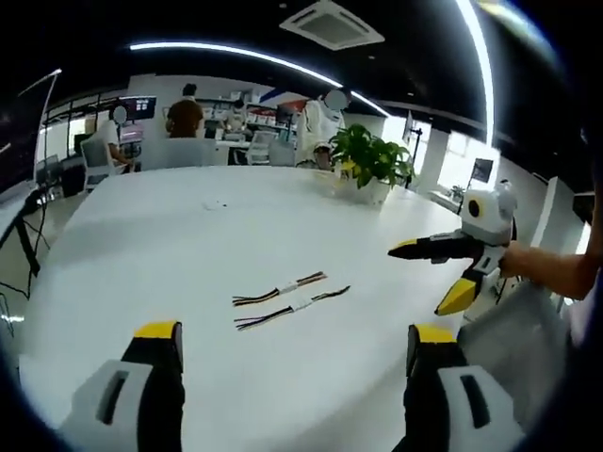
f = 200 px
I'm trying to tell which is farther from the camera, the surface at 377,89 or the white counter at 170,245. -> surface at 377,89
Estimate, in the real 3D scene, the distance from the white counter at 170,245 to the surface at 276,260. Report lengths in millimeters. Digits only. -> 205
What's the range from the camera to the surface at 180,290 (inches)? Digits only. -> 9.2
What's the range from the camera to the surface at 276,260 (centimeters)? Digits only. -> 34.5
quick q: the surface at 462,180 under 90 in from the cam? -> Nope
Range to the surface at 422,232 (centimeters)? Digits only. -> 64.6
